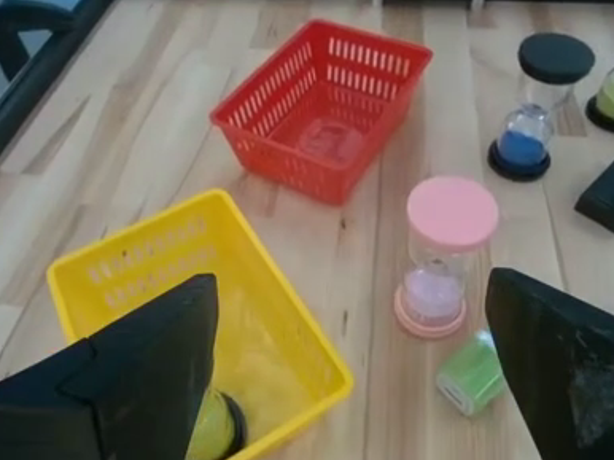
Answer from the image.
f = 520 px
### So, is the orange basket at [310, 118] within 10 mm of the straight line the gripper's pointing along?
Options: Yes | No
No

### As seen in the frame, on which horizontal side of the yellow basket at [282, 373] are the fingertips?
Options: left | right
right

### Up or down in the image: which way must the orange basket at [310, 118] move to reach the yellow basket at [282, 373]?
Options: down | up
down

